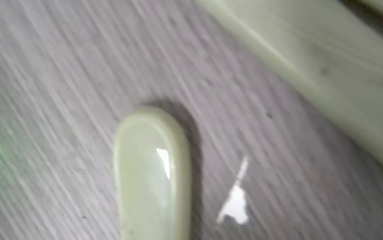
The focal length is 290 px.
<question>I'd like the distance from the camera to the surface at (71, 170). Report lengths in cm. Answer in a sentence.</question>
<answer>The depth of the surface at (71, 170) is 9.6 centimetres.</answer>
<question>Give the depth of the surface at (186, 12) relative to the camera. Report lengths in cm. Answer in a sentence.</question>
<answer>In this image, the depth of the surface at (186, 12) is roughly 8.7 centimetres.</answer>
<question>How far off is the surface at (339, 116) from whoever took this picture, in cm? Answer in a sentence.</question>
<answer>Relative to the camera, the surface at (339, 116) sits at a depth of 7.2 centimetres.</answer>
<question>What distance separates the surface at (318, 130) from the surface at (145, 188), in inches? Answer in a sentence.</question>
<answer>The direct distance between the surface at (318, 130) and the surface at (145, 188) works out to 2.0 inches.</answer>
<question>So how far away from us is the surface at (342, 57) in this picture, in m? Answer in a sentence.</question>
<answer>Seen from the camera, the surface at (342, 57) lies at a depth of 0.072 metres.</answer>
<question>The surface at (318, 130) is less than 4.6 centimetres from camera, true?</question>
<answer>No</answer>
